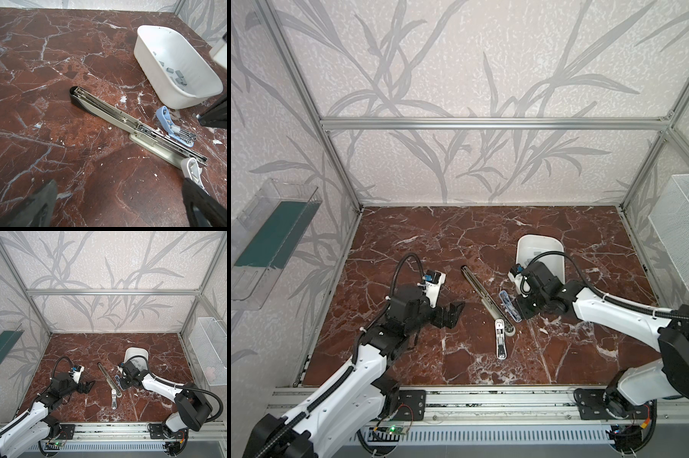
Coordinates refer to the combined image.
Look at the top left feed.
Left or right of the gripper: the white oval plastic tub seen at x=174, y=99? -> right
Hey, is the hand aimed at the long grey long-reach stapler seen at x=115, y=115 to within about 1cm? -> no
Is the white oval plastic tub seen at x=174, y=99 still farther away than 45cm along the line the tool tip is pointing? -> no
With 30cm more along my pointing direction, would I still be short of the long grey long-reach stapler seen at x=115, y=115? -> no
